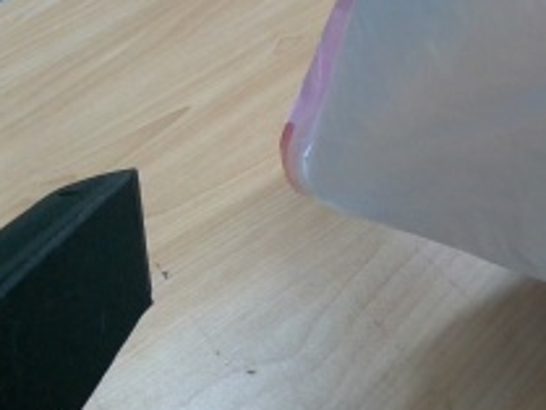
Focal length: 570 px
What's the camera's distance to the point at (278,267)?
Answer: 0.27 meters or so.
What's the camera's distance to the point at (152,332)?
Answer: 0.27 meters or so.
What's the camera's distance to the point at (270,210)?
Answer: 0.29 meters or so.
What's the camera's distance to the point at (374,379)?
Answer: 0.23 meters or so.
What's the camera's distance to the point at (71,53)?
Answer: 0.39 meters or so.
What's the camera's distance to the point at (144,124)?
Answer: 0.34 meters or so.
